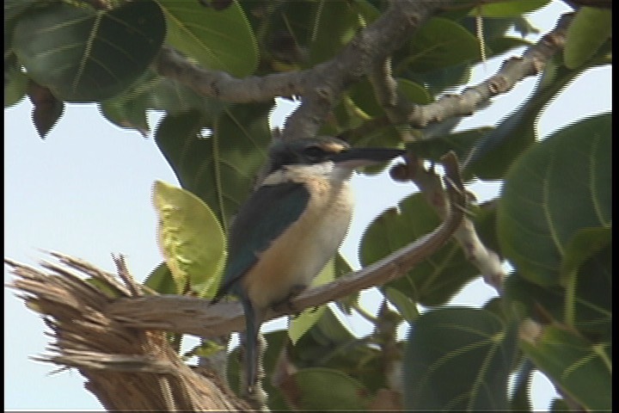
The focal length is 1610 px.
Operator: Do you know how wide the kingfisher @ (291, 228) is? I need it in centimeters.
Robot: 6.9
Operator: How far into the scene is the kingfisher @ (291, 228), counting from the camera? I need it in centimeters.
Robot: 107.9
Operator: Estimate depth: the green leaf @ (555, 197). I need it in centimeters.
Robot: 100.6
